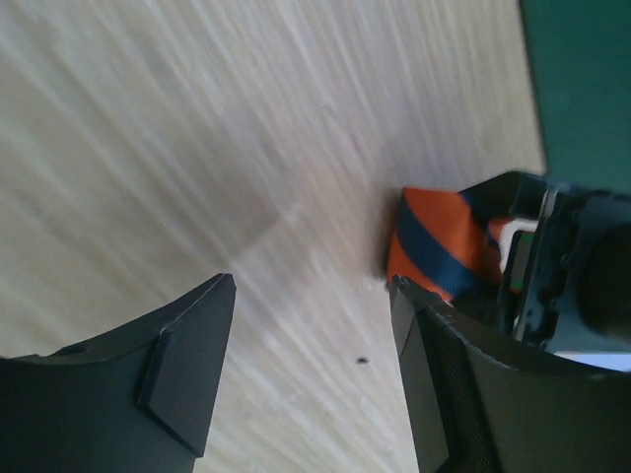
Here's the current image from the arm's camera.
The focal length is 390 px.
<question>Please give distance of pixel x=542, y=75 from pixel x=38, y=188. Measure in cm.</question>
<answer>around 35.8cm</answer>
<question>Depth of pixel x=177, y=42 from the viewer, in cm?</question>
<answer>around 13.8cm</answer>
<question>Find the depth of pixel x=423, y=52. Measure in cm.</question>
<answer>around 22.9cm</answer>
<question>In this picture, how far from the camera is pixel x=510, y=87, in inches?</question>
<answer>around 12.2in</answer>
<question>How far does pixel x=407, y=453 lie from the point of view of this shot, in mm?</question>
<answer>around 319mm</answer>
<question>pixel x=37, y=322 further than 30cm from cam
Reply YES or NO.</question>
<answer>NO</answer>
